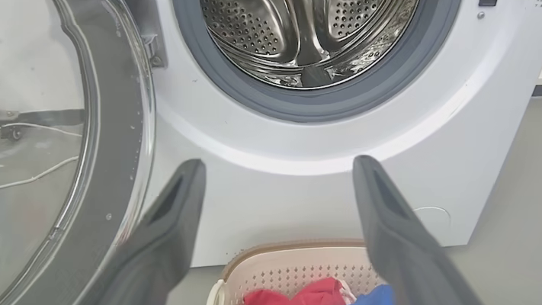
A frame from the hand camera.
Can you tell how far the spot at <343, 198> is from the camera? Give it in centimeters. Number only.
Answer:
58.5
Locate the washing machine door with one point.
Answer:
<108, 107>
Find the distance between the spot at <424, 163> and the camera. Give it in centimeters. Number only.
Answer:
55.1
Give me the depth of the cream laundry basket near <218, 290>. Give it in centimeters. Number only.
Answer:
49.1
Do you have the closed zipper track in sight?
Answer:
No.
